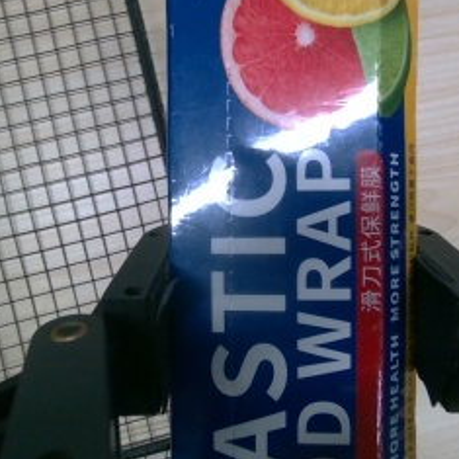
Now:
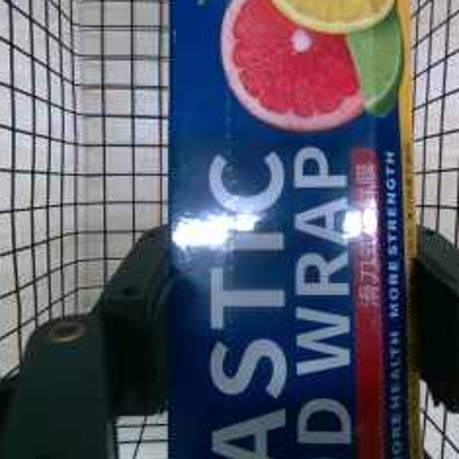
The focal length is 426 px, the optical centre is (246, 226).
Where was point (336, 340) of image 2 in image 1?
moved
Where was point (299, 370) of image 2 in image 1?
moved
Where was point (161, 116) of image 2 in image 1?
[21, 254]
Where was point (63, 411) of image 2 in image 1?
on the gripper
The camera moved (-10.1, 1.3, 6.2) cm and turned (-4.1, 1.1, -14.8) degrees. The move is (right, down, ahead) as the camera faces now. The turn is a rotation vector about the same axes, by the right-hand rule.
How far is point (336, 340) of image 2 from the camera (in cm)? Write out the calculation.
Match in image 1: it moved, so can't triangulate
Depth by eye ≈ 7.8 cm
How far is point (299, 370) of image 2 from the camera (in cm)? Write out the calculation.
Match in image 1: it moved, so can't triangulate
Depth by eye ≈ 7.8 cm
